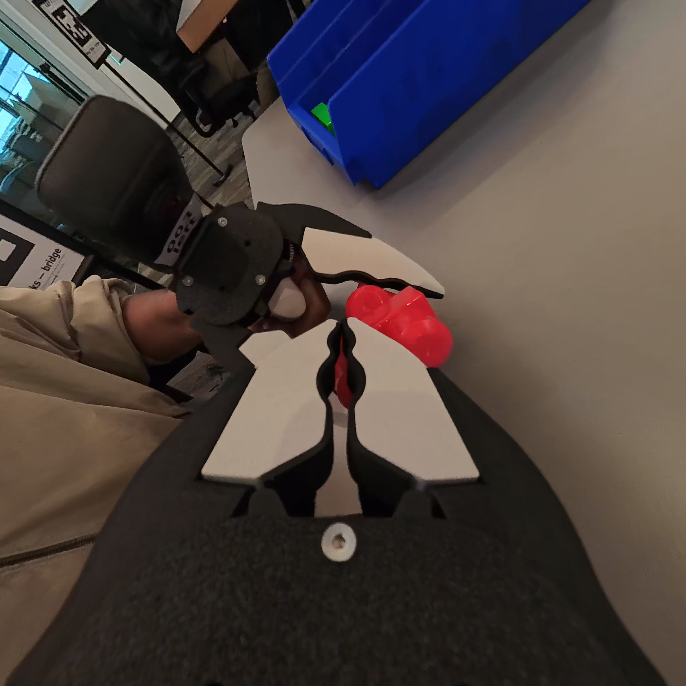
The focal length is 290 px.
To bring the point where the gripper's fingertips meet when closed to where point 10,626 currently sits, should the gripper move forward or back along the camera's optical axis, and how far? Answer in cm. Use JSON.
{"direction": "forward", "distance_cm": 5.5}

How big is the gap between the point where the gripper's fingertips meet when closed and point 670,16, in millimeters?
347

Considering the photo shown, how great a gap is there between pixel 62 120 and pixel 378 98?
482.1cm

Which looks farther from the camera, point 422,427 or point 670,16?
point 670,16

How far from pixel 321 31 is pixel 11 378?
20.09 inches

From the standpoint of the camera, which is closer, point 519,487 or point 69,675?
point 69,675

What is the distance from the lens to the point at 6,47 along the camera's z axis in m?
2.985

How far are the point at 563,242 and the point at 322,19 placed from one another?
1.262ft

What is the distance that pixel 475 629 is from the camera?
0.132 ft

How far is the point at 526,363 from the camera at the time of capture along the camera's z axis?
0.602 ft

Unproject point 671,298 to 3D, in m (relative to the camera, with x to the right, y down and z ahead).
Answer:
(0.181, -0.025, 0.159)

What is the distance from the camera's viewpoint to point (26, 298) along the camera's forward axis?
34.2 centimetres

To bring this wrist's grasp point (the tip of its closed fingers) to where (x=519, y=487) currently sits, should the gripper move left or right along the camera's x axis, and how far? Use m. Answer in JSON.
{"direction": "right", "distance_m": 0.038}

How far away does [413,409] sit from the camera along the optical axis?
8.0 centimetres

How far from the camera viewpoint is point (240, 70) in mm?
1481

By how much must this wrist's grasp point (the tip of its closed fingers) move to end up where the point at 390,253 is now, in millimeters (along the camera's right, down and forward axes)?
(29, -44, 28)

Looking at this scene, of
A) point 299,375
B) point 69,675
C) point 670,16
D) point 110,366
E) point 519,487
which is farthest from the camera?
point 110,366

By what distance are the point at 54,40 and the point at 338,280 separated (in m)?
5.360

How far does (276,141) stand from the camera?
49.0 centimetres

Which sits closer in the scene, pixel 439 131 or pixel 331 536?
pixel 331 536

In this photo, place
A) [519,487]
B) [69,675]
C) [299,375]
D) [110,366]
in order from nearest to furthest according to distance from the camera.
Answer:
[69,675]
[519,487]
[299,375]
[110,366]

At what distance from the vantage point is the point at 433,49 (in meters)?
0.230

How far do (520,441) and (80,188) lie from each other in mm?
230

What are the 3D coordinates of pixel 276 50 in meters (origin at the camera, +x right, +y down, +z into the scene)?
(-0.080, -0.349, 0.344)

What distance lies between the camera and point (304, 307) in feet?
0.662

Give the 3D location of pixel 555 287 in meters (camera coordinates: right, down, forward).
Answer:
(0.141, -0.037, 0.191)

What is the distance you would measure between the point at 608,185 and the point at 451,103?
0.162 meters
